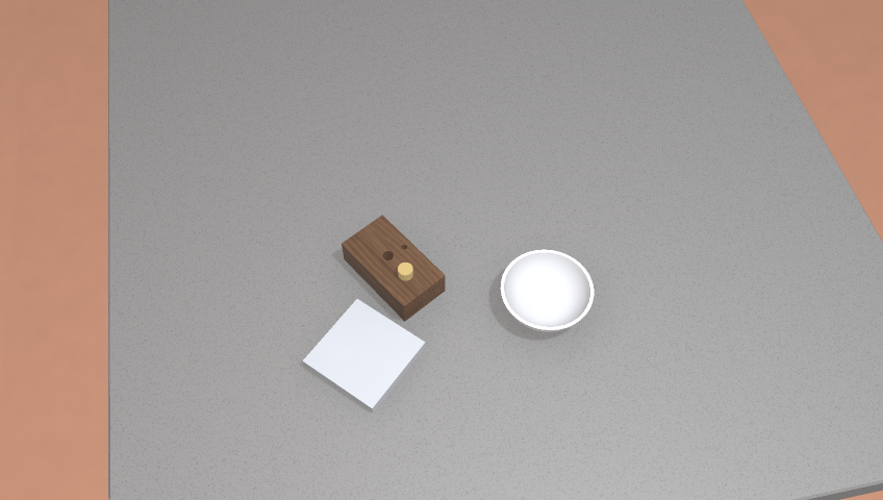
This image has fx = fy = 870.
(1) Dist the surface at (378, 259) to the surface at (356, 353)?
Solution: 87 mm
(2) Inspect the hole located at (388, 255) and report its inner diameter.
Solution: 10 mm
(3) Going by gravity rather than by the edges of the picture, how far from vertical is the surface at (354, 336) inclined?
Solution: 90°
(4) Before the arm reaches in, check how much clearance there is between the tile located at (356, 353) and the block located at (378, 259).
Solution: 10 mm
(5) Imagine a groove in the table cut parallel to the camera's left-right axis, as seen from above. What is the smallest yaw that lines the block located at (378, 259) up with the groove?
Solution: 48°
